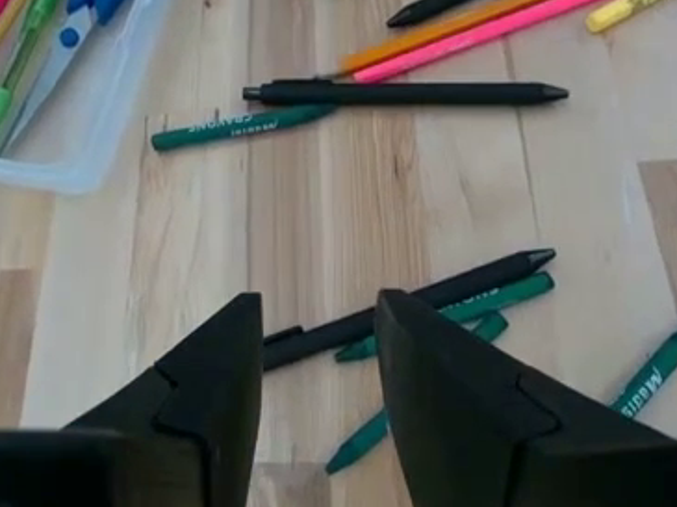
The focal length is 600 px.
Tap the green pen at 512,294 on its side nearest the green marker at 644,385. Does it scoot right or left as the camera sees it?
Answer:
Left.
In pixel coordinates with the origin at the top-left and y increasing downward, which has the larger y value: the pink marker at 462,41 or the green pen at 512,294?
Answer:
The green pen.
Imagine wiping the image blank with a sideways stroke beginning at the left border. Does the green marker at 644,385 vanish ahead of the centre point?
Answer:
No.
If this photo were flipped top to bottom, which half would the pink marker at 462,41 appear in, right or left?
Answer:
Right.
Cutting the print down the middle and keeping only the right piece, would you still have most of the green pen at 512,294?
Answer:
Yes.
